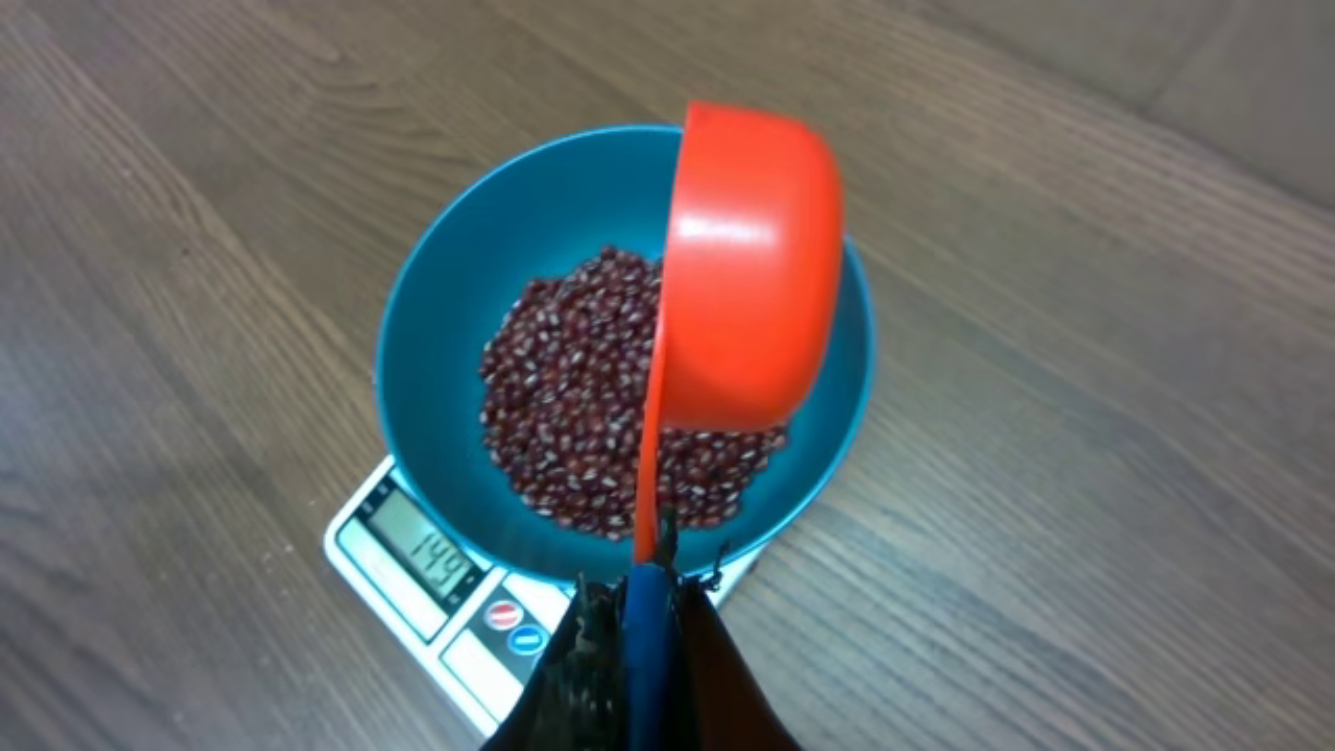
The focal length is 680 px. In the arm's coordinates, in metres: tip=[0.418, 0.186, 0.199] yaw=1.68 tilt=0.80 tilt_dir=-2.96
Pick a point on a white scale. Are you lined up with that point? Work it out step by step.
White scale: at (470, 614)
Where the gripper would land if lowered straight down: (697, 631)
Error right in the image ≈ -0.095 m
Error up in the image ≈ 0.005 m
Image right, in the arm's axes = (cos(yaw), sin(yaw)) = (cos(1.68), sin(1.68)) = (-0.109, 0.994)
Image up, in the arm's axes = (-sin(yaw), cos(yaw)) = (-0.994, -0.109)
Move = error right * image right + error up * image up = -0.095 * (-0.109, 0.994) + 0.005 * (-0.994, -0.109) = (0.005, -0.095) m
Target = tip + move = (0.418, 0.186) + (0.005, -0.095) = (0.423, 0.091) m
Length of the move = sqrt(0.005^2 + (-0.095)^2) = 0.095 m
Lined up (within 0.02 m)? 0.095 >= 0.02, so no
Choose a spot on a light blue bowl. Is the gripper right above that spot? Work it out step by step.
Light blue bowl: at (576, 197)
Where the gripper would land if lowered straight down: (697, 631)
Error right in the image ≈ -0.045 m
Error up in the image ≈ 0.164 m
Image right, in the arm's axes = (cos(yaw), sin(yaw)) = (cos(1.68), sin(1.68)) = (-0.109, 0.994)
Image up, in the arm's axes = (-sin(yaw), cos(yaw)) = (-0.994, -0.109)
Move = error right * image right + error up * image up = -0.045 * (-0.109, 0.994) + 0.164 * (-0.994, -0.109) = (-0.158, -0.063) m
Target = tip + move = (0.418, 0.186) + (-0.158, -0.063) = (0.260, 0.123) m
Length of the move = sqrt((-0.158)^2 + (-0.063)^2) = 0.170 m
Lined up (within 0.02 m)? 0.170 >= 0.02, so no
